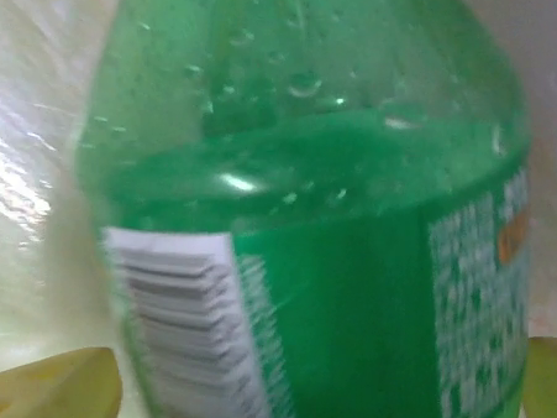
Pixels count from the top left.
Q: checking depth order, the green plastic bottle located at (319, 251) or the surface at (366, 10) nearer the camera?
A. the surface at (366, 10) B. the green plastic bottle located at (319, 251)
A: B. the green plastic bottle located at (319, 251)
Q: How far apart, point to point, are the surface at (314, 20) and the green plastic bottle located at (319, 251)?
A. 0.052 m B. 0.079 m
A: A. 0.052 m
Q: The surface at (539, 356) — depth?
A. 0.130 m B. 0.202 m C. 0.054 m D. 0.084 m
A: D. 0.084 m
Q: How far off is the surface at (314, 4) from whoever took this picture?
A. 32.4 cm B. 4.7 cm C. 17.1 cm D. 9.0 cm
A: D. 9.0 cm
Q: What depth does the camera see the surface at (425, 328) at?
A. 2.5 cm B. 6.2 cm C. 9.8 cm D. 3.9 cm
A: B. 6.2 cm
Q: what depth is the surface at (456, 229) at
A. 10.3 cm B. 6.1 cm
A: B. 6.1 cm
